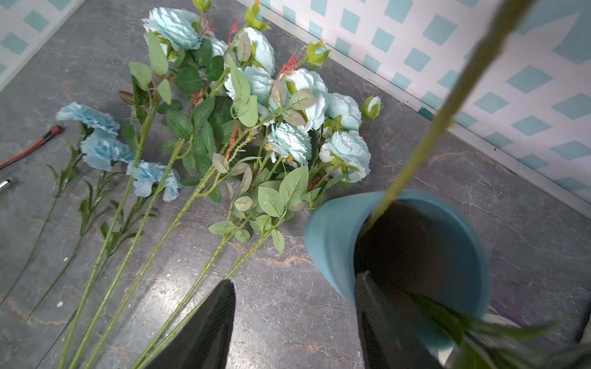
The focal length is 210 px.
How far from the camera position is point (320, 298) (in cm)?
30.3

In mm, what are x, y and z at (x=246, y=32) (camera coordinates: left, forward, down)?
(66, 309, -204)

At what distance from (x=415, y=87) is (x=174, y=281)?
0.493 meters

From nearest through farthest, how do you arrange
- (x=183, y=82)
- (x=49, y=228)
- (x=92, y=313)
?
(x=183, y=82) → (x=92, y=313) → (x=49, y=228)

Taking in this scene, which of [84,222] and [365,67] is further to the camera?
[365,67]

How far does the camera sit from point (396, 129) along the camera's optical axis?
34.1cm

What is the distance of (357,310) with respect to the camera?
9.3 cm

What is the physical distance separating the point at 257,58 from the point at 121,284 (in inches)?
15.11

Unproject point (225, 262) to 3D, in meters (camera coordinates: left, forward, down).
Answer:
(0.099, 0.315, 0.118)

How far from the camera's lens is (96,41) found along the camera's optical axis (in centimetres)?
38.7

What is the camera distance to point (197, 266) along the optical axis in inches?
12.39

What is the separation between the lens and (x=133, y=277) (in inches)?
12.38

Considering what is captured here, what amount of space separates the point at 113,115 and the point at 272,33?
1.023 feet

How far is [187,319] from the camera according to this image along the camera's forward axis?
300 millimetres

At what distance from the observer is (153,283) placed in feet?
1.025

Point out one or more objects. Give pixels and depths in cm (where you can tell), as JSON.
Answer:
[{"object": "blue vase", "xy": [329, 242]}, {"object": "tabletop", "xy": [272, 303], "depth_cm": 30.3}, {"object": "rose stem", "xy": [433, 136]}]

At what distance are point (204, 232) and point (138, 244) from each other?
0.105m
